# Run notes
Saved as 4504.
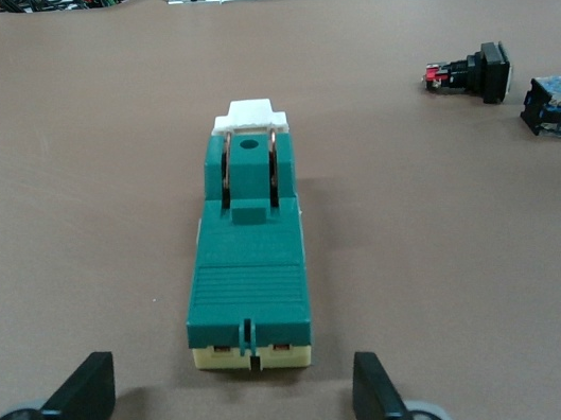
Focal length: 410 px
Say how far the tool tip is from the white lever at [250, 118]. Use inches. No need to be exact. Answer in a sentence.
The gap from the gripper tips to the white lever at [250, 118] is around 5 inches.
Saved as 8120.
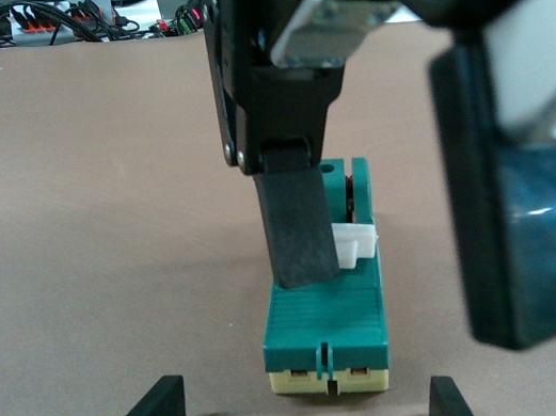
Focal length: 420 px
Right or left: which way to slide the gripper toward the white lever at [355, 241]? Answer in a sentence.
From the hand's current position, the white lever at [355, 241] is to the right.
